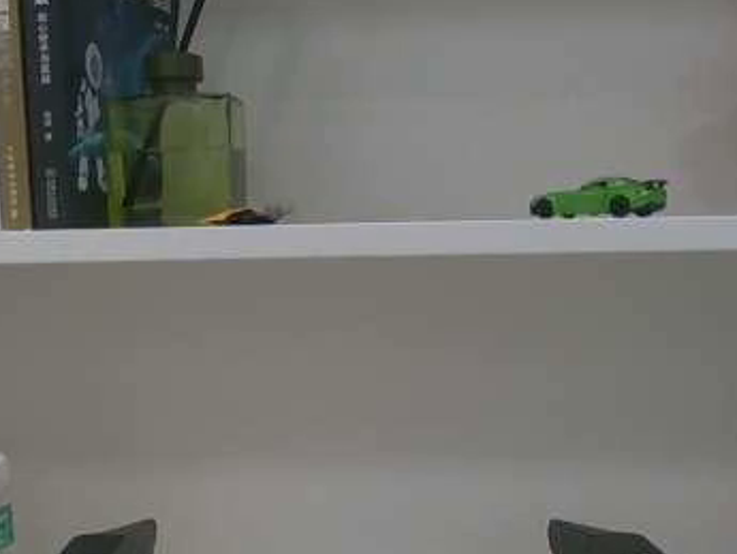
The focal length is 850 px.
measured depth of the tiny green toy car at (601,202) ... 51.5 centimetres
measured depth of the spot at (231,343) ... 70.3 centimetres
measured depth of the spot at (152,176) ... 57.2 centimetres
